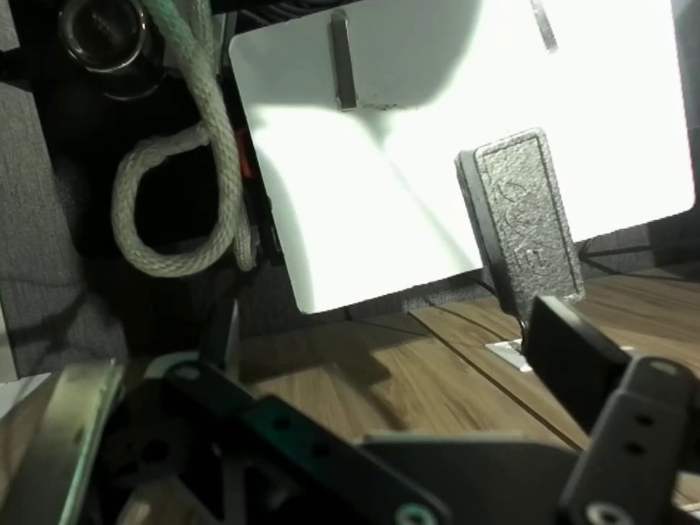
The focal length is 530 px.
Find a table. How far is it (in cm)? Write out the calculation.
Location: (319, 219)
Endpoints: (262, 177), (677, 66)
Size in the image = sqrt((677 - 262)^2 + (177 - 66)^2) = 430 px
Actual size ≈ 29.8 cm
Distance from the camera = focal length * actual size / size in the image = 530 * 29.8 / 430 = 36.7 cm
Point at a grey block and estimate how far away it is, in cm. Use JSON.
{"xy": [529, 211], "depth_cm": 36.2}
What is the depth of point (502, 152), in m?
0.364
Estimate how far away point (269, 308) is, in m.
1.349
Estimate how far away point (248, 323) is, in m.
1.352
